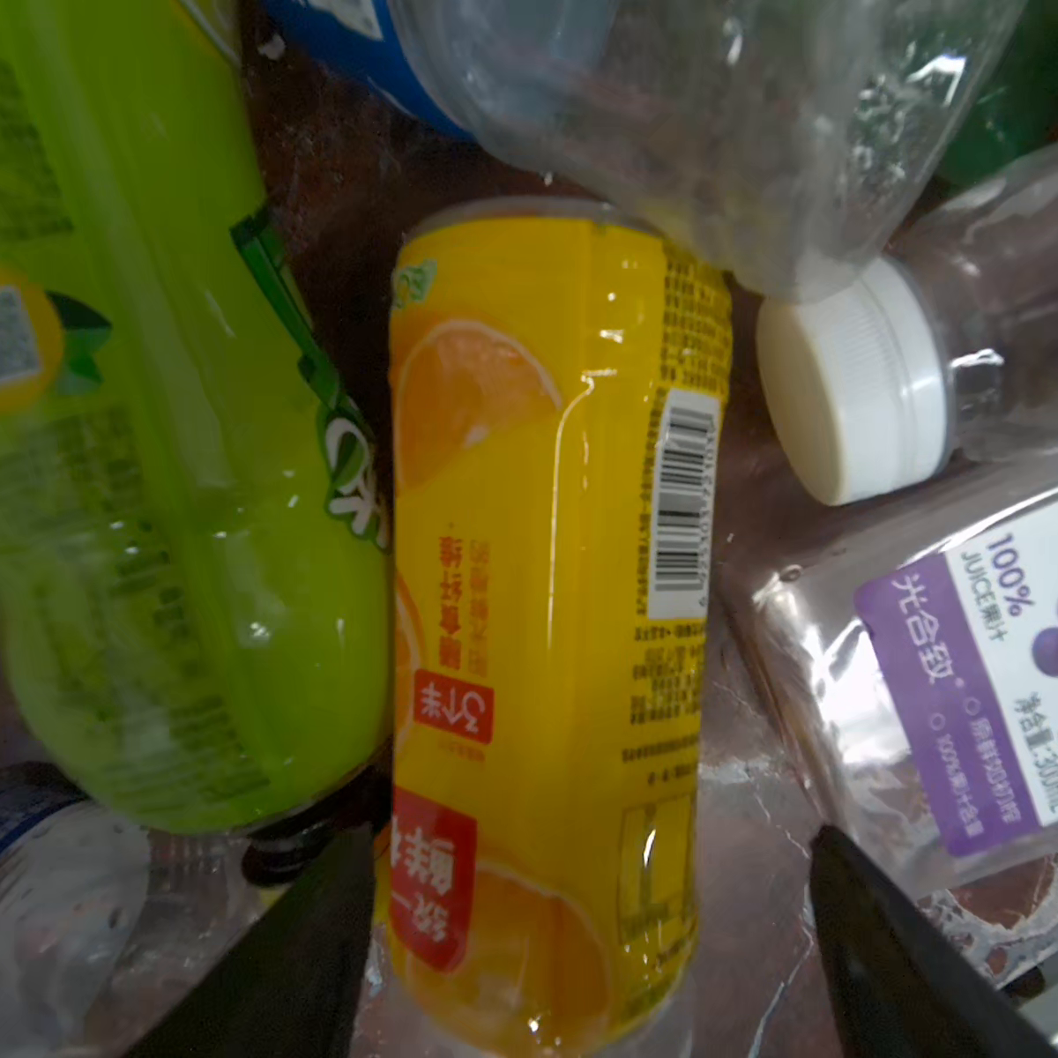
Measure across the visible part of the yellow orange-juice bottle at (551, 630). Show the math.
Actual span ≈ 5.3 cm
Endpoints: (395, 626), (705, 634)
Apparent span = sqrt((705 - 395)^2 + (634 - 626)^2) = 310 px
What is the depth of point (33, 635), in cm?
9.2
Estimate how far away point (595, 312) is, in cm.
8.8
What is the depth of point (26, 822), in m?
0.126
